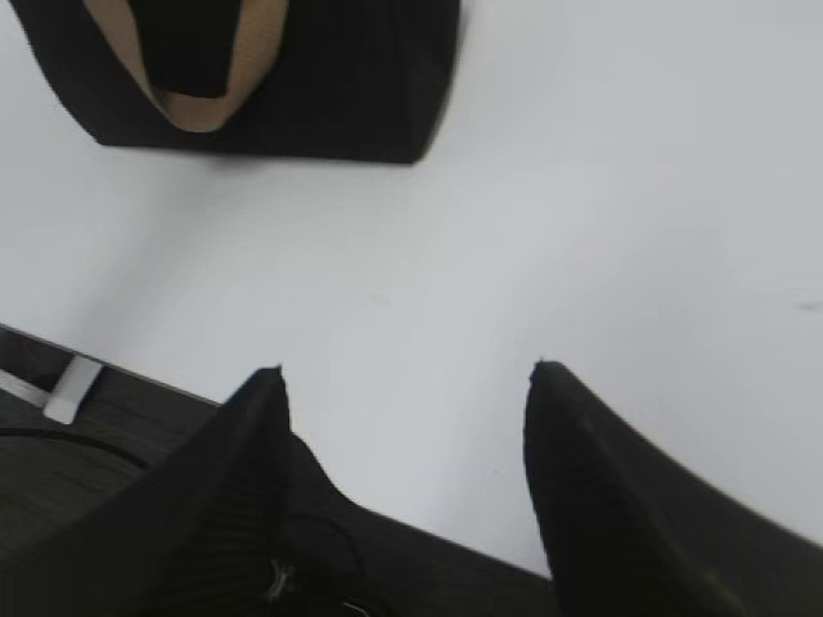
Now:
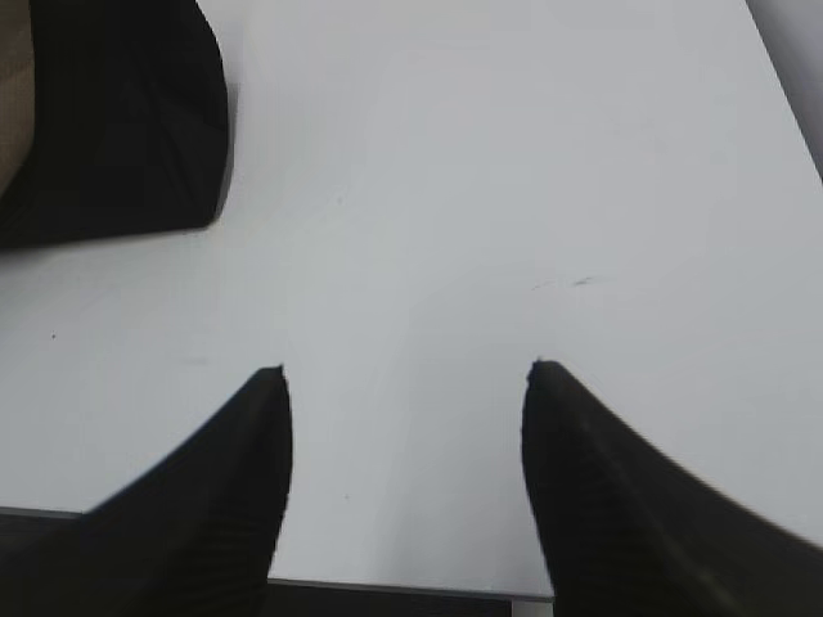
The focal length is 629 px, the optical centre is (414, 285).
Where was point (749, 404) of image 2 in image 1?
out of view
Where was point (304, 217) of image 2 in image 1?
[509, 173]
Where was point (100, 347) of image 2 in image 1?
[302, 265]
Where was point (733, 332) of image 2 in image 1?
out of view
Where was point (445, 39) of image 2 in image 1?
out of view
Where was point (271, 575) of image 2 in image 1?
[419, 520]
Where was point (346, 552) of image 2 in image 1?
[491, 521]
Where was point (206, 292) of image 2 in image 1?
[402, 232]
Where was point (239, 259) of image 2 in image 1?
[438, 204]
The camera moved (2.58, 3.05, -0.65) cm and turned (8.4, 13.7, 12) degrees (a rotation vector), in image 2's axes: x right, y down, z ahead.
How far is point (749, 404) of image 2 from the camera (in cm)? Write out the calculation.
Same point in image 1: out of view, so can't triangulate
Depth by eye ≈ 32.9 cm
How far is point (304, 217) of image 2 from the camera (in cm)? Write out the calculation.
Same point in image 1: (509, 173)
Lens distortion: small
With the camera's turn undone = (509, 173) rotated by (-8.4, -13.7, -12) degrees = (343, 265)
Parallax in y = 265 - 217 = 48 px
Pixels from centre = 265 - 285 = -20 px
Depth = (focal length × move down - pixels from centre × move ahead) / parallax = (629 × 3.05 - (-20) × (-0.65)) / 48 = (1918.45 - 13) / 48 = 1905.45 / 48 = 39.7 cm
